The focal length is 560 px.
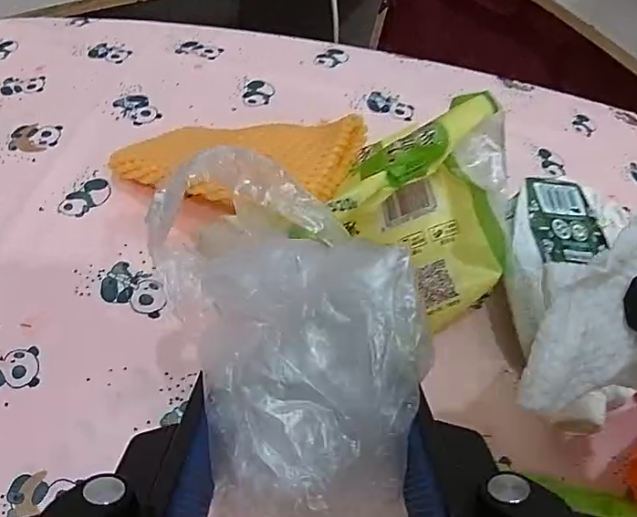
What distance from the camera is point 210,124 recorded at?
0.35 m

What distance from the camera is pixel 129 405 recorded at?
0.23 metres

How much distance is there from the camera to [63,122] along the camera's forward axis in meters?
0.34

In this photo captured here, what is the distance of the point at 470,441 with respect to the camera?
96 mm

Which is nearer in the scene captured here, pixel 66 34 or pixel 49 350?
pixel 49 350

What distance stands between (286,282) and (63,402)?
0.15 metres

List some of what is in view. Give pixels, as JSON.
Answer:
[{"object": "crumpled clear plastic bag", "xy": [302, 346]}]

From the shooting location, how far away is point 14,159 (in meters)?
0.31

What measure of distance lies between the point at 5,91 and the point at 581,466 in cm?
43.2

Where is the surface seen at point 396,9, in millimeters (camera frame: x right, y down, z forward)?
(128, -402, 842)

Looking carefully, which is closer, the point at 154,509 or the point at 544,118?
the point at 154,509

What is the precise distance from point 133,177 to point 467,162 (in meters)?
0.18

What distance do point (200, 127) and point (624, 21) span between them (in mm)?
547

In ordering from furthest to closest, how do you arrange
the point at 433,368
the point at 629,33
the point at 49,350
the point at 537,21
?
the point at 537,21
the point at 629,33
the point at 433,368
the point at 49,350

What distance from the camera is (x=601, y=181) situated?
38.5 centimetres

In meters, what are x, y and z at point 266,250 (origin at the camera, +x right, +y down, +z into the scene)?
(-0.012, -0.002, 0.124)

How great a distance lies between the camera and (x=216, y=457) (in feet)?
0.35

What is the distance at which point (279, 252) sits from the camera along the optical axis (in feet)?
0.40
